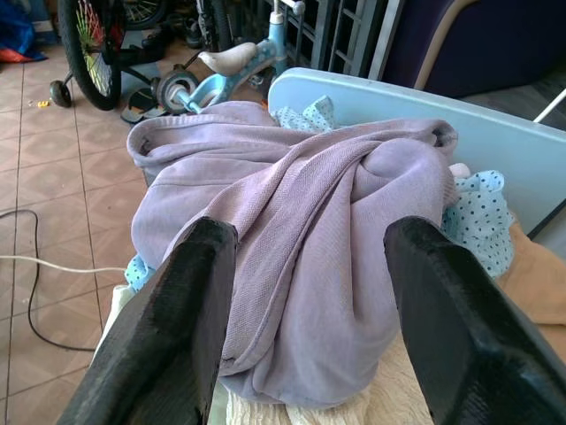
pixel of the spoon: not in view
